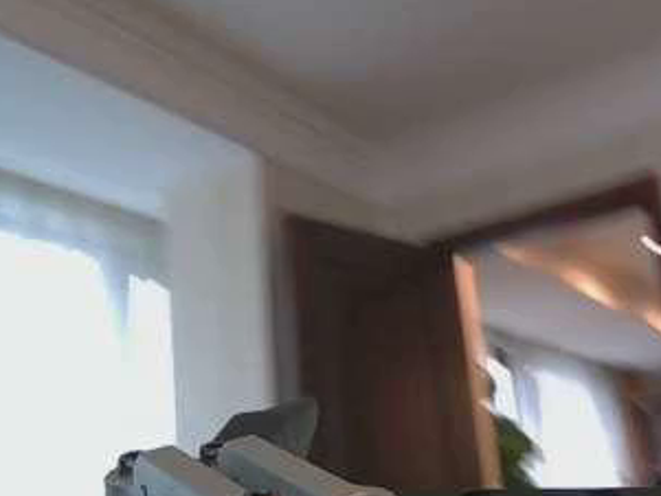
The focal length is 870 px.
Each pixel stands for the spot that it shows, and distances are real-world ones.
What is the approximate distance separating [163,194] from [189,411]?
769mm

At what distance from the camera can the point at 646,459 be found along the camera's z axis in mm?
2749

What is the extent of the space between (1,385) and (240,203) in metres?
0.962

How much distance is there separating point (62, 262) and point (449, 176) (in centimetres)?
142.3

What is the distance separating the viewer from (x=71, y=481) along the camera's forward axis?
3078mm

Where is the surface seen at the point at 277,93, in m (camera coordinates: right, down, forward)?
(-0.166, -0.513, 2.903)

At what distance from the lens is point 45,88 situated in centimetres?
241.4

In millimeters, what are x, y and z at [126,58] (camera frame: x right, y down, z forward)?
(-543, -518, 2445)

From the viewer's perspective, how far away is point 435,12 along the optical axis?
8.245 ft

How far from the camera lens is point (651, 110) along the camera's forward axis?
2756 millimetres

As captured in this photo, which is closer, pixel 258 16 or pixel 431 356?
pixel 258 16

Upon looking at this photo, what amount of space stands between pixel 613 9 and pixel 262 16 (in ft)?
3.433

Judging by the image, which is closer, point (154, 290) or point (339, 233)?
point (339, 233)

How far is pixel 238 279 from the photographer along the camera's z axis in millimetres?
2765

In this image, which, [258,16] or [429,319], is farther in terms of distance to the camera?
[429,319]

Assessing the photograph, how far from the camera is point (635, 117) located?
2789 millimetres

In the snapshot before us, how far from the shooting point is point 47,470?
3025 mm

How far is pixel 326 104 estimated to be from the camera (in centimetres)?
305.1

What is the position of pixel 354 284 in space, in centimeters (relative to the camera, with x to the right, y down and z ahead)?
(8.4, 11.3, 279.7)

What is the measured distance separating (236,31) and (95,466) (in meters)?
1.520

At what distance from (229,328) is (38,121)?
31.79 inches
